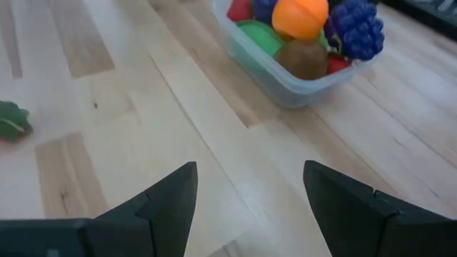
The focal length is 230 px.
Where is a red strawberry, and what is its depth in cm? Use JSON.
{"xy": [245, 13], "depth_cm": 27.2}
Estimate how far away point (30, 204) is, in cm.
17.3
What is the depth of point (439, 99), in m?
0.286
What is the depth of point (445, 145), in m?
0.243
